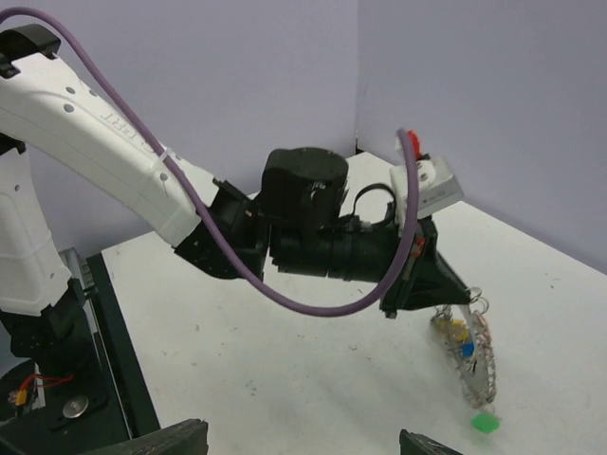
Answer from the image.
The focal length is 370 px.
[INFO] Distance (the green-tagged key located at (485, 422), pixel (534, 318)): 0.19 m
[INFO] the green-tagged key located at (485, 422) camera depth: 0.40 m
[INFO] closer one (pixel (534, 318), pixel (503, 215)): Pixel (534, 318)
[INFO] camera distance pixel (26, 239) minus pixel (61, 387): -0.11 m
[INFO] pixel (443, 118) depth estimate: 0.77 m
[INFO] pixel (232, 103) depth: 0.76 m
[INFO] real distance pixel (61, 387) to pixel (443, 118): 0.80 m
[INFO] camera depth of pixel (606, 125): 0.54 m
